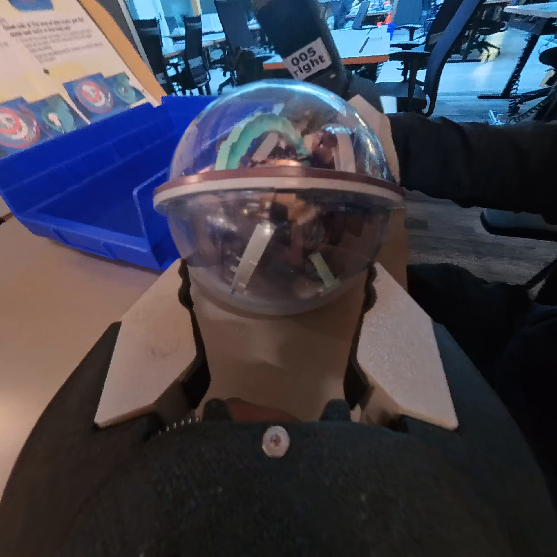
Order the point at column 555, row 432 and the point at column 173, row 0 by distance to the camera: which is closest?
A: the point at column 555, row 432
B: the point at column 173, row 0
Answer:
A
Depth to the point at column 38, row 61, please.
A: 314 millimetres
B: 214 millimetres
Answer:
A
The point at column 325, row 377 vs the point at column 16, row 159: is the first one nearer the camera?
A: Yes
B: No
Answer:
A
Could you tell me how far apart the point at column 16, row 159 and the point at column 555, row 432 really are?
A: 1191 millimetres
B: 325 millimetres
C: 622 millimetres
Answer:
C
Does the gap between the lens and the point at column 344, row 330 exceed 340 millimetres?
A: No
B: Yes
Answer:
A
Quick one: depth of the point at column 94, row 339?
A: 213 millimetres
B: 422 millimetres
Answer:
A
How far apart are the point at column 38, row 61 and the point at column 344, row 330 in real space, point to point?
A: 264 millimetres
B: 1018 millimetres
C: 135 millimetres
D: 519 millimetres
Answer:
D
